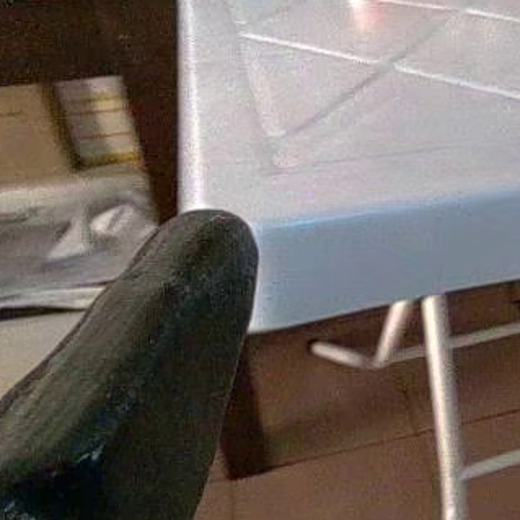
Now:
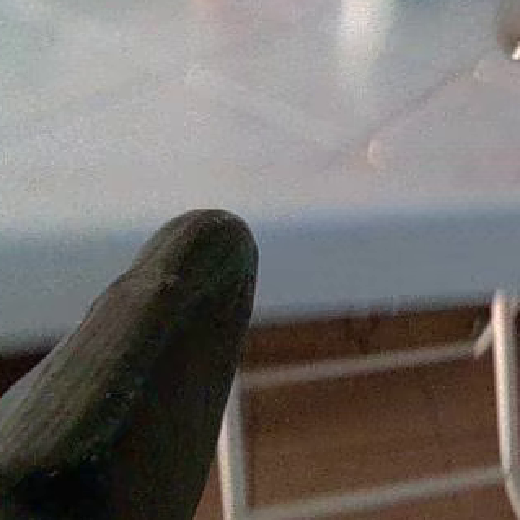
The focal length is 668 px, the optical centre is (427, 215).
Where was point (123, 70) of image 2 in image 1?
out of view
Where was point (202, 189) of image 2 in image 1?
out of view
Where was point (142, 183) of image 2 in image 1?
out of view
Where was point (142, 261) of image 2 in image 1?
on the gripper
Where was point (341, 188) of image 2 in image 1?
out of view
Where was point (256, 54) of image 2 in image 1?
out of view
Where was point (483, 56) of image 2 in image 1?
out of view
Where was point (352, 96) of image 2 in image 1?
out of view
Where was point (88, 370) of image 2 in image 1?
on the gripper
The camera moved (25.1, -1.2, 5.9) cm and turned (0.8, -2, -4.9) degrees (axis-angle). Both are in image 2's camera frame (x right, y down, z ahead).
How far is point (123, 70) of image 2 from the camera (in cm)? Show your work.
Same point in image 1: out of view, so can't triangulate
Estimated depth: about 31.0 cm
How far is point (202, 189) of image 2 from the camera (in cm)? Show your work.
Same point in image 1: out of view, so can't triangulate
Estimated depth: about 22.3 cm
